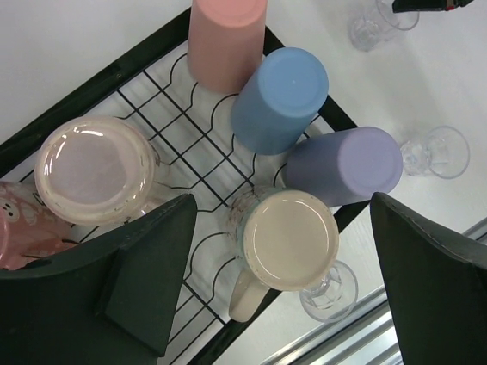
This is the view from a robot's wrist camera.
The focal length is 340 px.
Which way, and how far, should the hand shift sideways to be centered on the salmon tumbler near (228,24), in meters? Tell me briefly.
Estimate: 0.044 m left.

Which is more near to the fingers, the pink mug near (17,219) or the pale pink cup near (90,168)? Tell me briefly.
Should be the pale pink cup.

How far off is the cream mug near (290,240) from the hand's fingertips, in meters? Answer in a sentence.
I'd put it at 0.109 m.

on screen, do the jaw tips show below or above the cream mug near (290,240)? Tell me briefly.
In the image, the jaw tips are above the cream mug near (290,240).

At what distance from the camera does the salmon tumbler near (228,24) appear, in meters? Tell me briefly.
Around 0.272 m.

